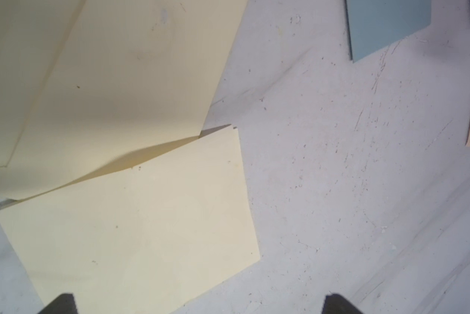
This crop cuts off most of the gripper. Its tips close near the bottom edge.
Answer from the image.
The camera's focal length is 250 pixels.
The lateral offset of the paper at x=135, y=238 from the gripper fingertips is 4 centimeters to the left.
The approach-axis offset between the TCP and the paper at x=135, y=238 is 6 centimeters.
